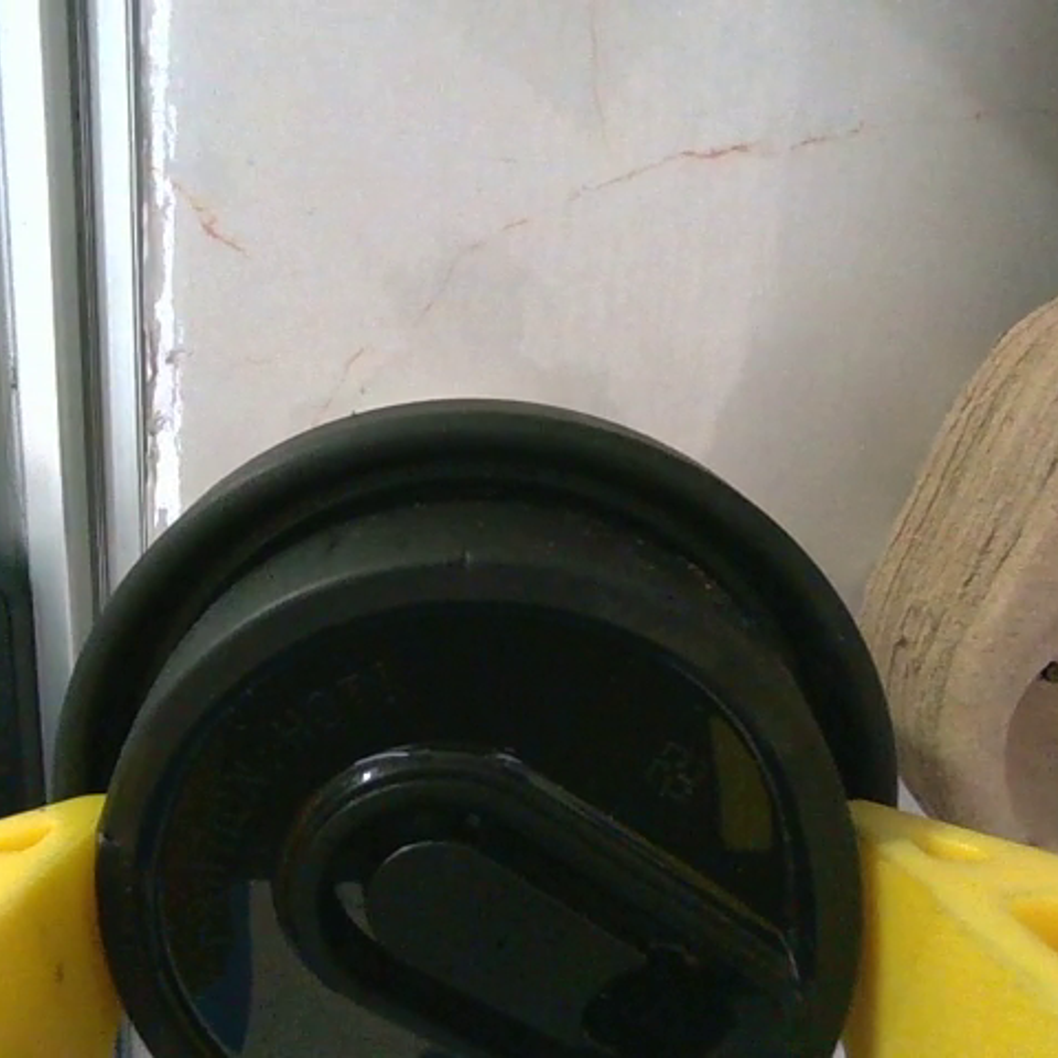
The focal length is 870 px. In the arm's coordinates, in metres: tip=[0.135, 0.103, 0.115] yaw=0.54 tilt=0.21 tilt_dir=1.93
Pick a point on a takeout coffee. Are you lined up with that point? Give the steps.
Takeout coffee: pixel (492, 750)
Going straight down, the gripper lands at: (477, 838)
Gap right in the image: about 0.001 m
Gap up in the image: about 0.018 m
Image right, in the arm's axes = (cos(yaw), sin(yaw)) = (cos(0.54), sin(0.54)) = (0.858, 0.514)
Image up, in the arm's axes = (-sin(yaw), cos(yaw)) = (-0.514, 0.858)
Move = gap right * image right + gap up * image up = 0.001 * (0.858, 0.514) + 0.018 * (-0.514, 0.858) = (-0.008, 0.016) m
New position = tip + move = (0.135, 0.103) + (-0.008, 0.016) = (0.127, 0.119) m
Distance to move = sqrt((-0.008)^2 + 0.016^2) = 0.018 m
Lined up (within 0.02 m)? 0.018 < 0.02, so yes
